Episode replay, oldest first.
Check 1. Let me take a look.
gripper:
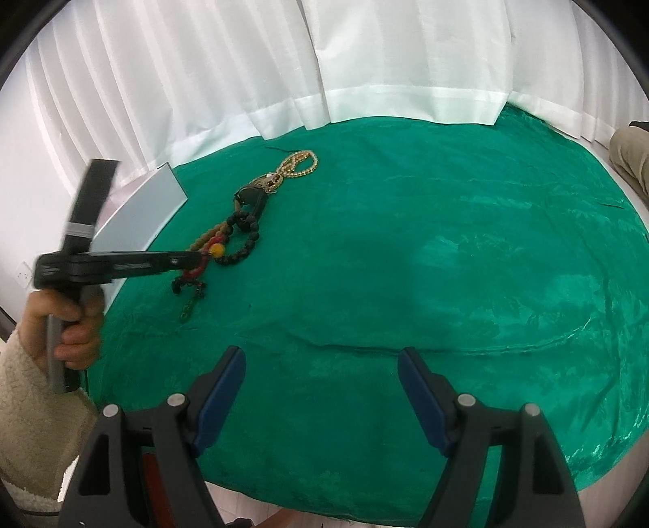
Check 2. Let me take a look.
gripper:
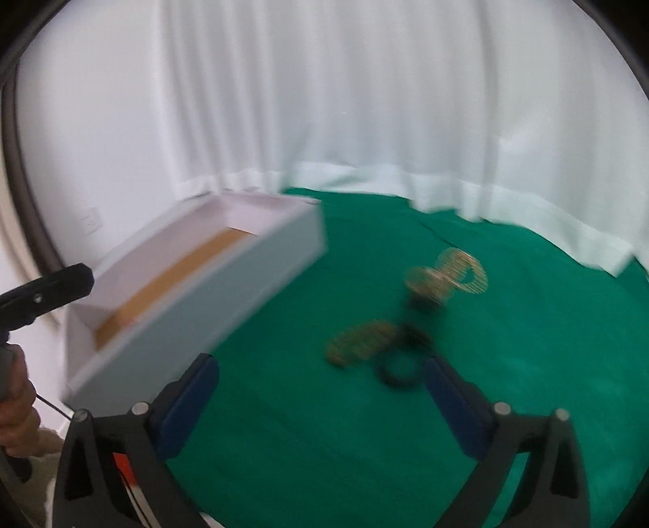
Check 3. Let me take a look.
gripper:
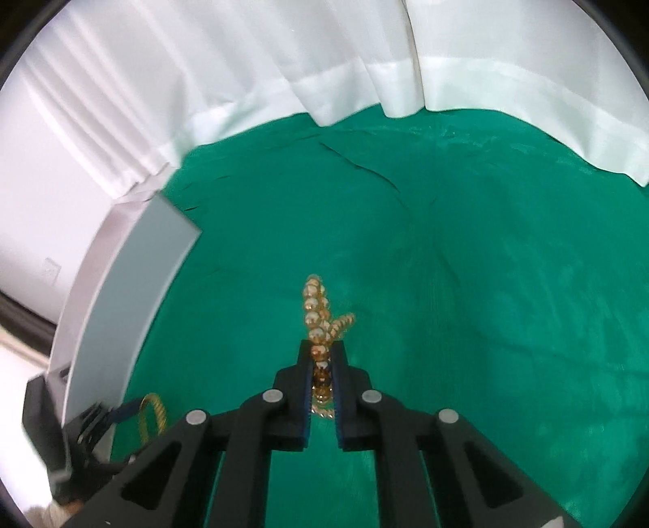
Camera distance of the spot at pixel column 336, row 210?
Maybe 24.9 cm.
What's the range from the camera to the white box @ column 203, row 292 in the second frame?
29.4 cm, roughly.
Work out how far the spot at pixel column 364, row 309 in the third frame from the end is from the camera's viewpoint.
19.9 cm, roughly.
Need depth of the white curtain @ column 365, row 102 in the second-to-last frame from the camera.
The depth is 50.8 cm.
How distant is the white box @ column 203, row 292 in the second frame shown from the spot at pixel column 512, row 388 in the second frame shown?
It's about 39.6 cm.
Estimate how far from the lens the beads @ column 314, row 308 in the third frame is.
Depth: 12.7 cm.
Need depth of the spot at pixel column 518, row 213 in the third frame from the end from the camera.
It's about 22.2 cm away.
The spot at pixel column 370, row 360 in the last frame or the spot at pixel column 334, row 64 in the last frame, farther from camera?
I'd go with the spot at pixel column 334, row 64 in the last frame.
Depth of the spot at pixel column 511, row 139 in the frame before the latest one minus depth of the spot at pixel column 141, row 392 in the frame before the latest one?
The spot at pixel column 511, row 139 in the frame before the latest one is 12.3 cm farther back.
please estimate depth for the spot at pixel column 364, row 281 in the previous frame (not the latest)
The spot at pixel column 364, row 281 in the previous frame (not the latest) sits about 37.6 cm away.
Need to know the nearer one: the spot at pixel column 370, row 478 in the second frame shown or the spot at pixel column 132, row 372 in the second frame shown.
The spot at pixel column 370, row 478 in the second frame shown, I think.
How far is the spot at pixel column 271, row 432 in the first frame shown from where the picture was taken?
The depth is 15.0 cm.
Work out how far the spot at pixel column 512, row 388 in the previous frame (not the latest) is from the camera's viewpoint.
That's 20.2 cm.
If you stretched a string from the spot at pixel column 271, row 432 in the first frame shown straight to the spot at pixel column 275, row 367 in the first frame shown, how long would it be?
They're about 5.2 cm apart.
